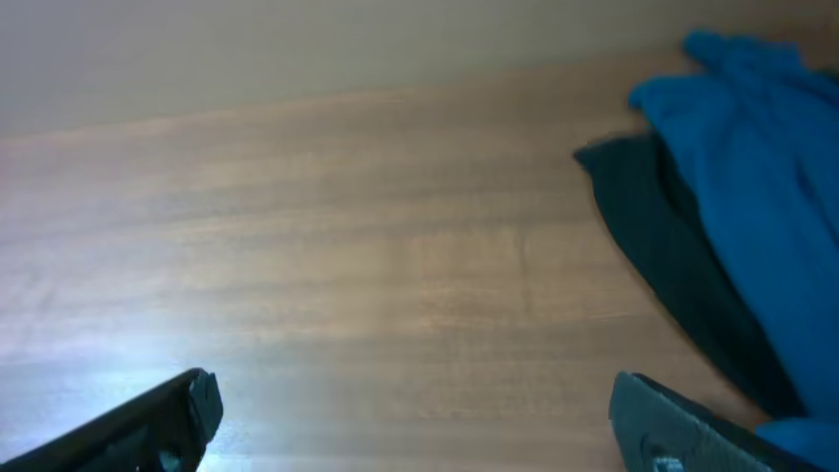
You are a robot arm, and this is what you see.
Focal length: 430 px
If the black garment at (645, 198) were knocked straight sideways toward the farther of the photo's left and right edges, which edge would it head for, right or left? left
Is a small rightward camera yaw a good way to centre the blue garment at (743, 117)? yes
